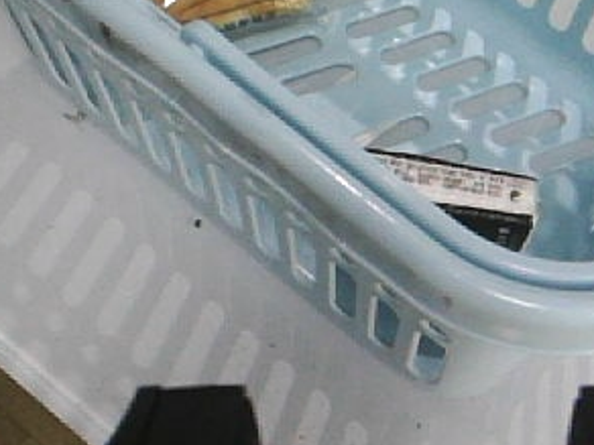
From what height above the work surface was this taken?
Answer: The camera is at 15.5 inches.
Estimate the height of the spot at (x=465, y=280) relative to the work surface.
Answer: Its height is 7.4 inches.
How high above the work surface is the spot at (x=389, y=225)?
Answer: It's 7.3 inches up.
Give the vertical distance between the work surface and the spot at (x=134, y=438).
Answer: It's 11.4 inches up.
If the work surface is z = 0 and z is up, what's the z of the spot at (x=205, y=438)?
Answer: It's 11.5 inches up.
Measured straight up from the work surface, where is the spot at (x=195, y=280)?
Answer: Its height is 0.0 inches.
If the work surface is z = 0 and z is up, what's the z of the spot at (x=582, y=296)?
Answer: Its height is 7.4 inches.
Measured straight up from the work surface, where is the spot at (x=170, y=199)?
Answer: Its height is 0.0 inches.
